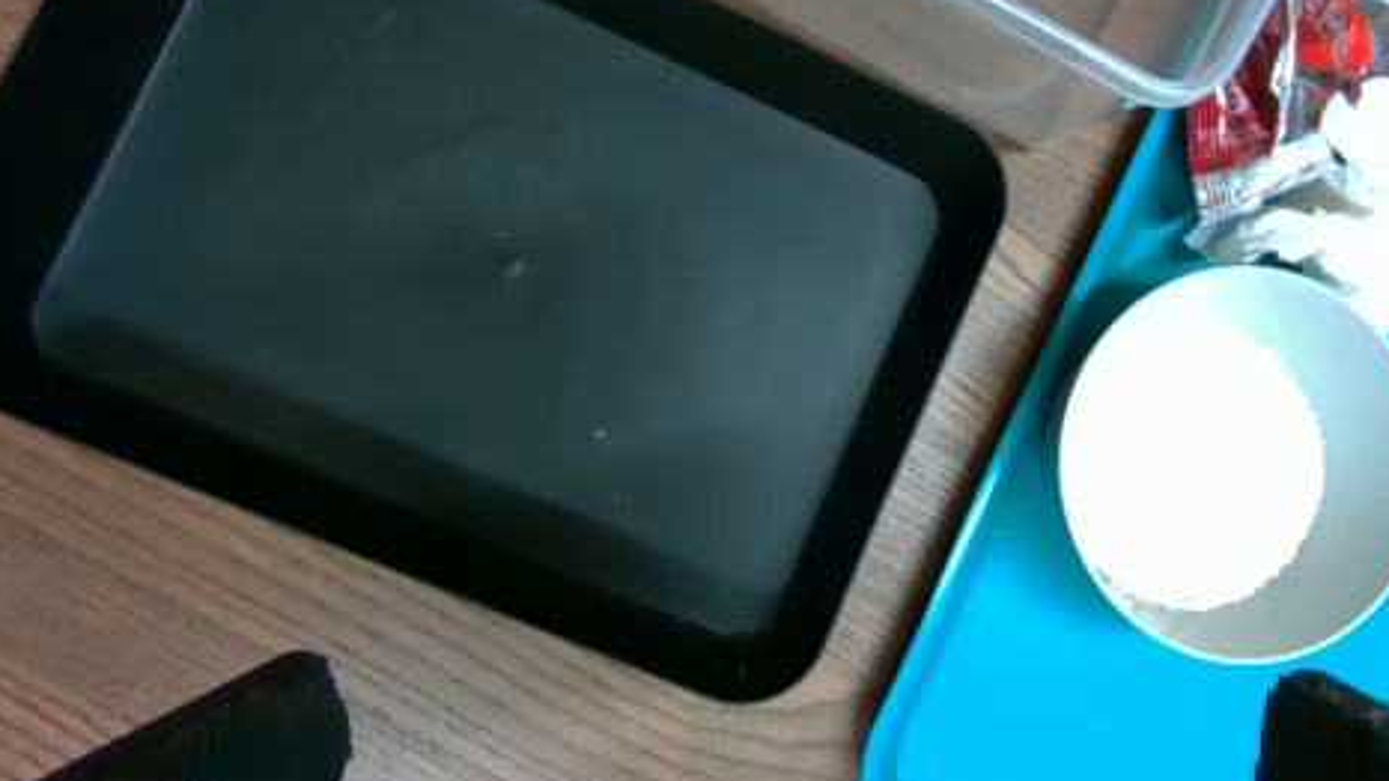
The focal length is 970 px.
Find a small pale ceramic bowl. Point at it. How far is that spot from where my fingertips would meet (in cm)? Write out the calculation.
Where the fingertips would meet: at (796, 707), depth ≈ 9.5 cm
Small pale ceramic bowl: at (1262, 302), depth ≈ 31.2 cm
Ahead = object depth - fingertip depth = 31.2 - 9.5 = 21.7 cm
Right of the fingertips ≈ 14.9 cm
Down from the fingertips ≈ -5.4 cm
Straight-line distance = √(ahead² + right² + down²) = √(21.7² + 14.9² + (-5.4)²) = 26.9 cm
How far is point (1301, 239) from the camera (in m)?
0.310
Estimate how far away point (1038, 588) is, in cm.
33.0
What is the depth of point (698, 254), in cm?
31.9
